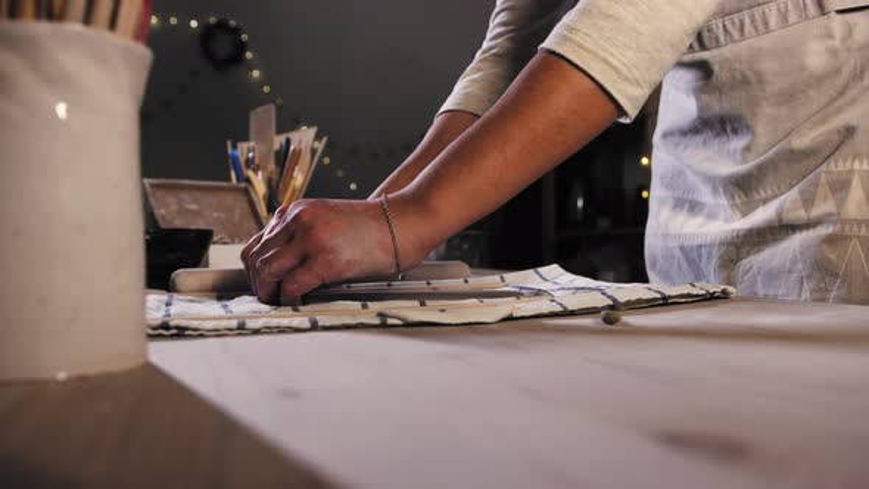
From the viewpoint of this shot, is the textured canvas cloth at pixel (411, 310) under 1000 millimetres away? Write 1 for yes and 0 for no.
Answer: 1
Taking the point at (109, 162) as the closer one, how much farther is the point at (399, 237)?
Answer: 322 millimetres.
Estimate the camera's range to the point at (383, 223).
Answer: 943 millimetres.
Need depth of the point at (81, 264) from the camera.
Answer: 608 millimetres.
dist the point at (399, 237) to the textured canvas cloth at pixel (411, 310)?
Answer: 137 millimetres.
